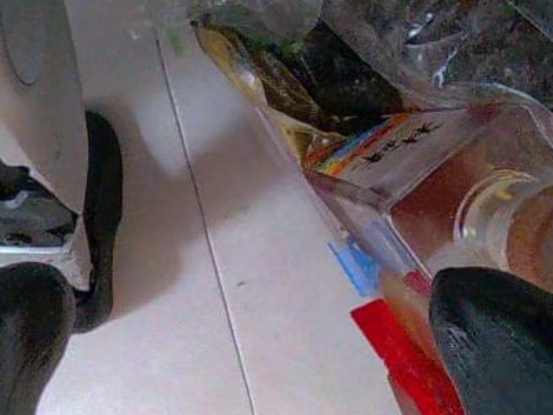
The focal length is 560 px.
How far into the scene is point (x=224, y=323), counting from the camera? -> I'd estimate 57.0 centimetres.
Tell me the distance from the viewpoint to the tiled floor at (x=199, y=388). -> Looks like 57.2 centimetres.
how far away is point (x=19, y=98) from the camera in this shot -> Roughly 19.7 centimetres.
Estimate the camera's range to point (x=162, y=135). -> Point (x=162, y=135) sits about 55.1 centimetres away.
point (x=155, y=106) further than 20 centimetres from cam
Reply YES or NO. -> YES.
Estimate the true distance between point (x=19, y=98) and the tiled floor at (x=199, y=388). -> roughly 44.0 centimetres
